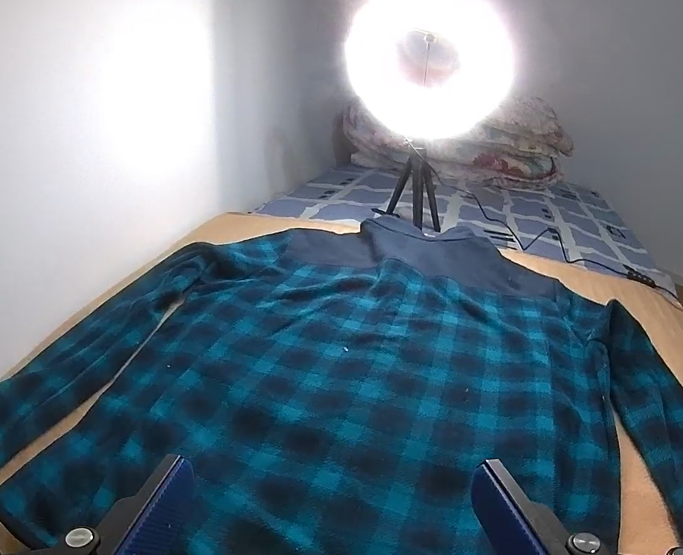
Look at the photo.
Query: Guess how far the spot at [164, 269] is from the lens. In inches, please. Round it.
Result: 22 inches.
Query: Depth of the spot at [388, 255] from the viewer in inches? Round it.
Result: 24 inches.
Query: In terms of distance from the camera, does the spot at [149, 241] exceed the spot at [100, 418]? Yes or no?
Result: Yes.
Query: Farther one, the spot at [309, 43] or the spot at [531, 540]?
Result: The spot at [309, 43].
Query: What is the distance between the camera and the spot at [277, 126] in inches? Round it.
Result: 38 inches.
